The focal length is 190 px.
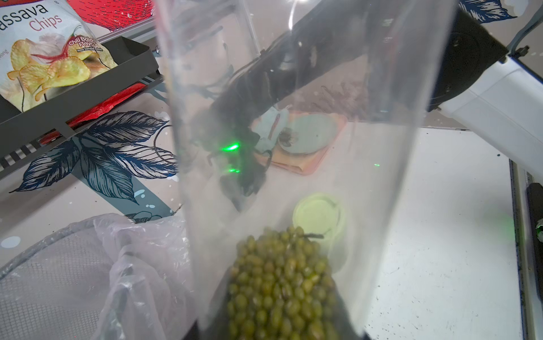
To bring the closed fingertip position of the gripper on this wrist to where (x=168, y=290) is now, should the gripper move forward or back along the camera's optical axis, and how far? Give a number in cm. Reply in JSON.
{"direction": "forward", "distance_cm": 8.8}

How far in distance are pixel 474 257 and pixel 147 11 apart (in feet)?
2.763

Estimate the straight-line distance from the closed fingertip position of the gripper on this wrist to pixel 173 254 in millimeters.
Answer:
155

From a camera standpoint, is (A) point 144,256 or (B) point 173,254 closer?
(A) point 144,256

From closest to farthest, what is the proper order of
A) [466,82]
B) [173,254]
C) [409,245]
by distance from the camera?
[466,82] < [173,254] < [409,245]

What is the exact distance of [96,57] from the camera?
13.38 inches

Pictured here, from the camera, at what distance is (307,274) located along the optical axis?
0.218 feet

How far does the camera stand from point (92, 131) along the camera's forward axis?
458 mm

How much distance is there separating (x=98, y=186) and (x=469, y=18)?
27.00 inches

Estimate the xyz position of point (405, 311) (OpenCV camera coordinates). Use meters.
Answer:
(0.201, 0.202, 0.284)

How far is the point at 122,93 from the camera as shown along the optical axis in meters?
0.360

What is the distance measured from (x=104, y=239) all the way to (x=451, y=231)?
1.664ft

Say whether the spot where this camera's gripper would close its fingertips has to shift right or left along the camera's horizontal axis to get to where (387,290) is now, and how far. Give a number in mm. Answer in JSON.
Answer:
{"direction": "right", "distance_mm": 188}

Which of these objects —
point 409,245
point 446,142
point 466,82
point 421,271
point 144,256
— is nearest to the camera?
point 466,82

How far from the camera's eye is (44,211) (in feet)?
1.386

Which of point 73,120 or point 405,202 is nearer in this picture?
point 73,120

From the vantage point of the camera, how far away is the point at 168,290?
0.605 ft

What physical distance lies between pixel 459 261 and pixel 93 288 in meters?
0.539

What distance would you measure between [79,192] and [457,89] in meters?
0.692

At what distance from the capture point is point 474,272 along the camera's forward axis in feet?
0.949

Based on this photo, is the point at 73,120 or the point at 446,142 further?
the point at 446,142

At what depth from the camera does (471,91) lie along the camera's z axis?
0.479 feet

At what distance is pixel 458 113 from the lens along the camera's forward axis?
0.526 ft

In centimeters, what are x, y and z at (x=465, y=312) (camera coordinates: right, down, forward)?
(27.1, 19.0, 26.5)

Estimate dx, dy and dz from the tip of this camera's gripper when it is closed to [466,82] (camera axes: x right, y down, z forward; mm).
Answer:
(148, -109, 48)

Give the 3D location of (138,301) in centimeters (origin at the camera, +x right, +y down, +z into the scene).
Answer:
(-9.7, 9.3, 14.1)

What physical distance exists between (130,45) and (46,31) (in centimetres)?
12.6
